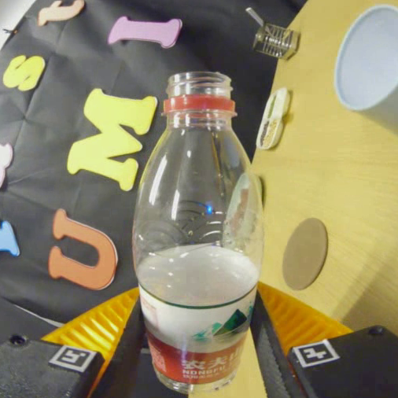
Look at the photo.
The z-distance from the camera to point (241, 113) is 766 mm.
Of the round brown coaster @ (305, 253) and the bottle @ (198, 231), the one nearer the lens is the bottle.
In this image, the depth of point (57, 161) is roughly 855 mm.
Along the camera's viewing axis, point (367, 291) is 187 mm out.
